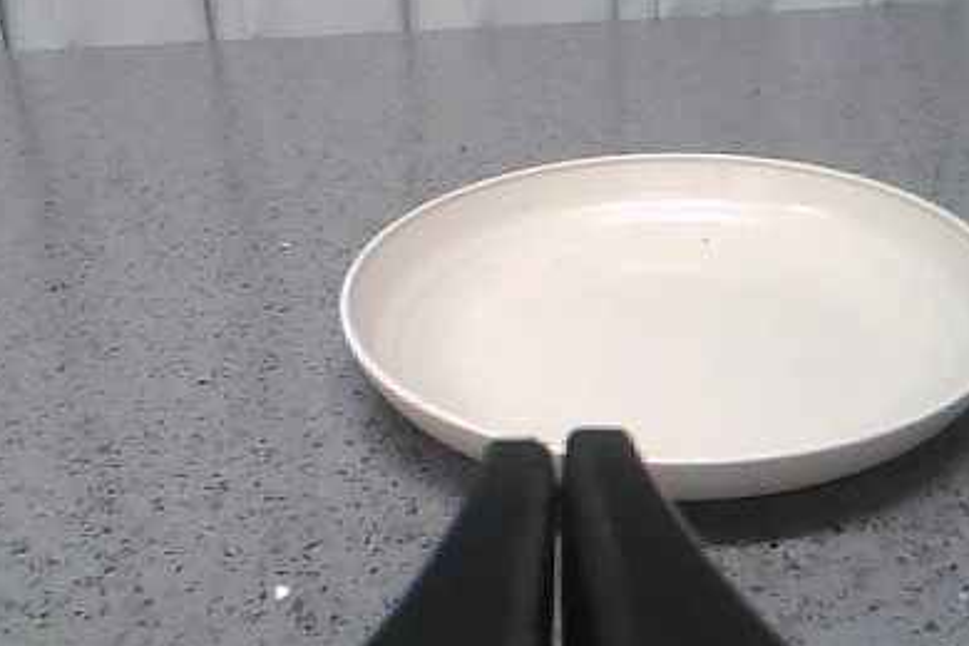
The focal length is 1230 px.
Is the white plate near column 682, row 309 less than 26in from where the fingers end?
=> yes
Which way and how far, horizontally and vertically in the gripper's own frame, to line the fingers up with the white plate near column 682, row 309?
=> 1.8in right, 4.1in down
